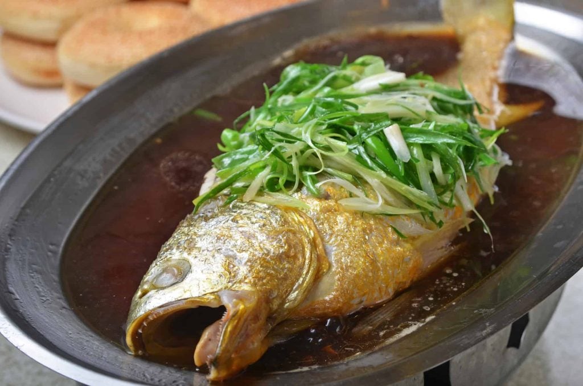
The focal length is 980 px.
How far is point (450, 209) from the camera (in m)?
0.52
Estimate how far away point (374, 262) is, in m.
0.48
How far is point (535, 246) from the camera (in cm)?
52.6
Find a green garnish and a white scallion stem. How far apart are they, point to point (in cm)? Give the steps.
Green garnish: at (360, 142), depth ~ 51.2 cm
White scallion stem: at (423, 172), depth ~ 50.5 cm
Difference across the image ~ 3.6 cm
Depth difference = 51.2 - 50.5 = 0.7 cm
Total distance = sqrt(difference across the image**2 + depth difference**2) = sqrt(3.6**2 + 0.7**2) = 3.7 cm
